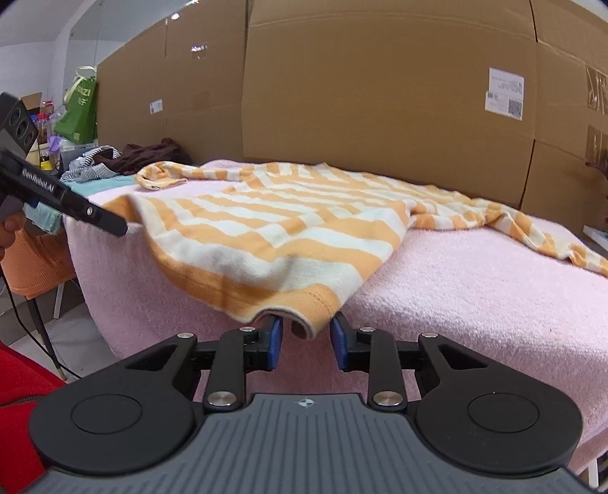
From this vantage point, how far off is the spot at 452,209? 33.3 cm.
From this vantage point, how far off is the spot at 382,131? 50.6 cm.
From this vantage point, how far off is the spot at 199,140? 74.2 cm.
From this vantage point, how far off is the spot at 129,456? 3.3 cm.
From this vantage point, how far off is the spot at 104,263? 25.8 cm.
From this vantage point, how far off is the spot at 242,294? 15.1 cm.
